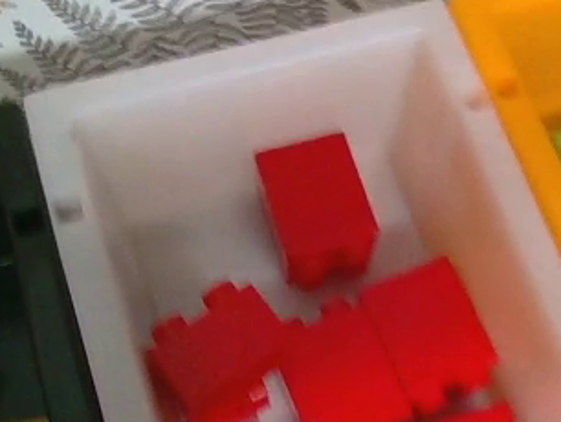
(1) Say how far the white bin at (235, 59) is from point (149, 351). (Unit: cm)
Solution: Somewhere around 8.1 cm.
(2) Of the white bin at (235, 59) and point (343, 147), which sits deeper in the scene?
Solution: Point (343, 147) is further away.
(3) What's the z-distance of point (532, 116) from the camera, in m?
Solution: Close to 0.194 m.
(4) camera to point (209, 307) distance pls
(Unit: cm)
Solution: Looks like 19.4 cm.
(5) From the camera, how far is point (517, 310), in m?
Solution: Maybe 0.193 m.
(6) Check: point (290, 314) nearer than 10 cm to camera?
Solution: no
